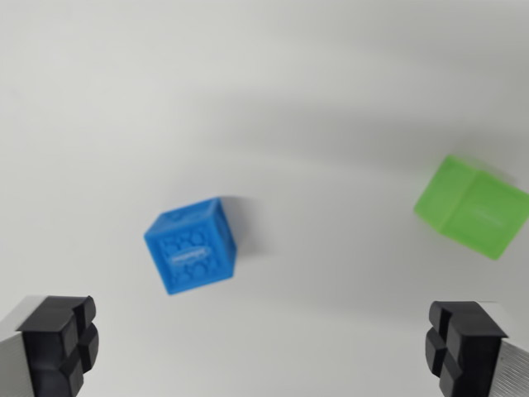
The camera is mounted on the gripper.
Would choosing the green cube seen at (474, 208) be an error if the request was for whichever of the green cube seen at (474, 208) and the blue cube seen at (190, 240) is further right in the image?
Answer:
no
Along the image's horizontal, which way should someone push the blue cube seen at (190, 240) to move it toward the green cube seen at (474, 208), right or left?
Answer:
right
